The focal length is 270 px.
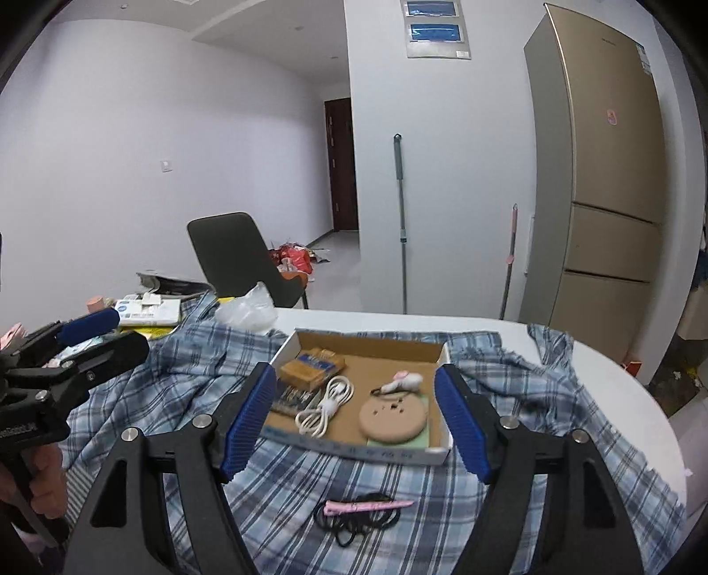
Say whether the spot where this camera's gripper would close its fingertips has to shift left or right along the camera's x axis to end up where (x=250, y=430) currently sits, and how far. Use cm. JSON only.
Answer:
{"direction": "left", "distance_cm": 3.7}

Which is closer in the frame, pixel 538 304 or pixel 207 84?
pixel 538 304

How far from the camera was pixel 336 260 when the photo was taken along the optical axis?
10.494 ft

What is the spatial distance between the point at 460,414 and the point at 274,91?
3.402 m

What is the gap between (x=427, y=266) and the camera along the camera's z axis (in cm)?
144.2

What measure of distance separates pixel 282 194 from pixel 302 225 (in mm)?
599

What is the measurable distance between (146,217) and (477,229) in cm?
199.6

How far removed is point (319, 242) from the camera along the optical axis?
3.931 m

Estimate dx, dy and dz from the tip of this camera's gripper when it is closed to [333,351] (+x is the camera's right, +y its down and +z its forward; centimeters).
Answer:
(-3.1, 5.5, 30.4)

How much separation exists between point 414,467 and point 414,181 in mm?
1310

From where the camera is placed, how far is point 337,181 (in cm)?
403.7

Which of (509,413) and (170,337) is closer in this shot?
(509,413)

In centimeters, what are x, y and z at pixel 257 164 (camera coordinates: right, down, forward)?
(-95.8, -132.3, 239.6)

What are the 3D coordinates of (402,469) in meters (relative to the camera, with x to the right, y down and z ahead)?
(0.054, 0.190, 0.251)

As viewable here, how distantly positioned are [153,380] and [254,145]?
102.81 inches

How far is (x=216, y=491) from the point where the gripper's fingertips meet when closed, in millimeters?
90

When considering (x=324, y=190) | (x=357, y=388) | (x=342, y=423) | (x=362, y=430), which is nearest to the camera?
(x=362, y=430)

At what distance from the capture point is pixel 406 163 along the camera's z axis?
1.252 meters

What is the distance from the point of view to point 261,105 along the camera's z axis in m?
2.224

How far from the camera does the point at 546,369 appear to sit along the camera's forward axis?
30.8 centimetres

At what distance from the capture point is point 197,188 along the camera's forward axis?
1739 mm

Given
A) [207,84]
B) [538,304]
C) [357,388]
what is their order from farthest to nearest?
[207,84]
[538,304]
[357,388]

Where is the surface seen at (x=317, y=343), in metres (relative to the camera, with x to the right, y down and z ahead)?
(-0.057, 0.077, 0.433)

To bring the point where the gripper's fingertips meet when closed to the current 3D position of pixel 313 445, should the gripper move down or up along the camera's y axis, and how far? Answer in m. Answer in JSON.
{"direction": "down", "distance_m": 0.130}

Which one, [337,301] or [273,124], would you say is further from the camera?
[273,124]

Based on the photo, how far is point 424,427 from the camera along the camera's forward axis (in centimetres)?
28.0

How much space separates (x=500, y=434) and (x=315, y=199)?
394.2 cm
